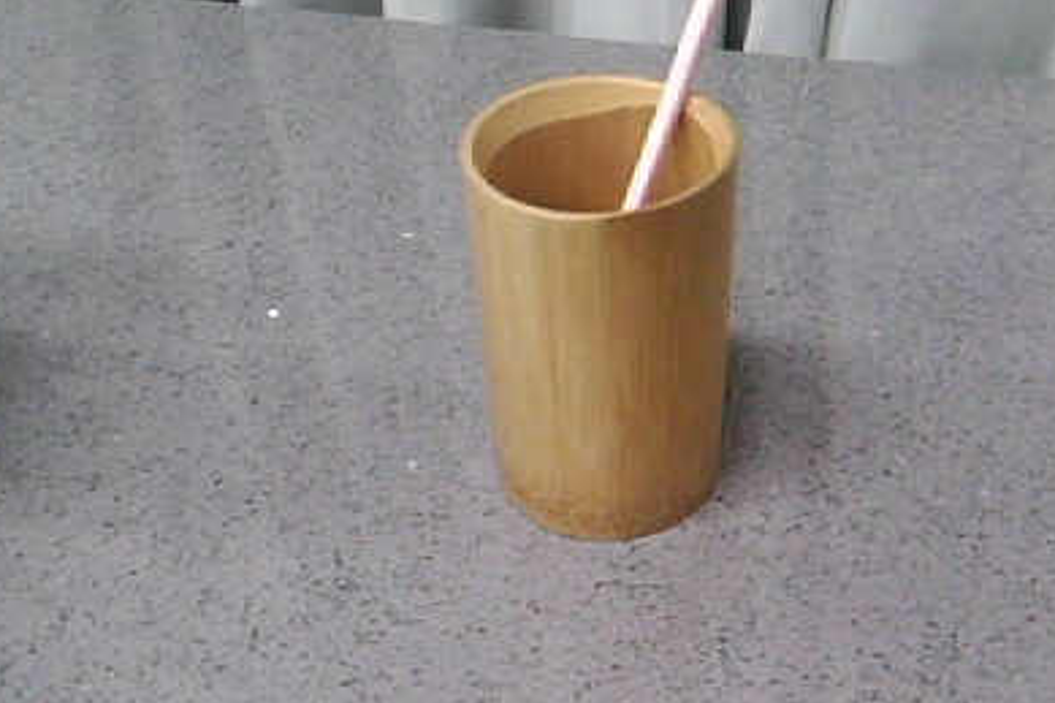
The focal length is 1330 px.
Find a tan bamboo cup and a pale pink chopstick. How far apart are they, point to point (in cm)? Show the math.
Tan bamboo cup: pixel (606, 299), depth ~ 37.4 cm
Pale pink chopstick: pixel (660, 126), depth ~ 40.3 cm
Gap in the image plane ~ 5.8 cm
Depth gap = 40.3 - 37.4 = 2.9 cm
Distance = sqrt(gap in the image plane**2 + depth gap**2) = sqrt(5.8**2 + 2.9**2) = 6.5 cm
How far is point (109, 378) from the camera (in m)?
0.509
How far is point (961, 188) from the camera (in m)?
0.612
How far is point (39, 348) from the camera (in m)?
0.521
